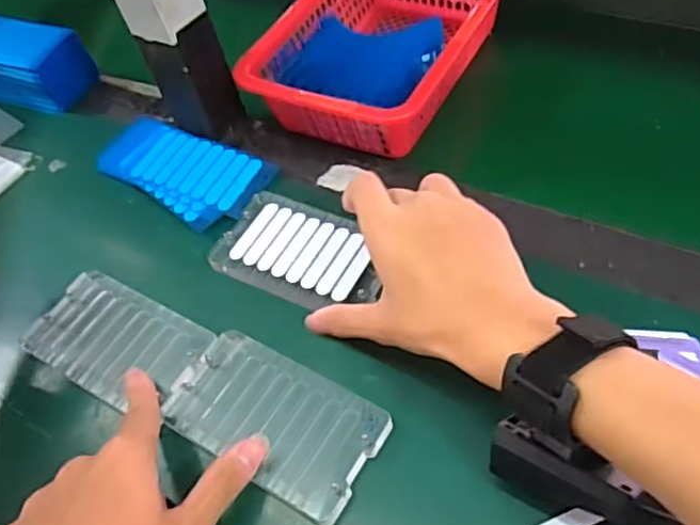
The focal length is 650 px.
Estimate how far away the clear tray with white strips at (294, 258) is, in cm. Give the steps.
Endpoints: (223, 234), (378, 298)
True size ≈ 11.4 cm
Size in the image = √((378 − 223)² + (298 − 234)²) = 168 px
Depth = focal length × true size / size in the image = 650 × 11.4 / 168 = 44.1 cm
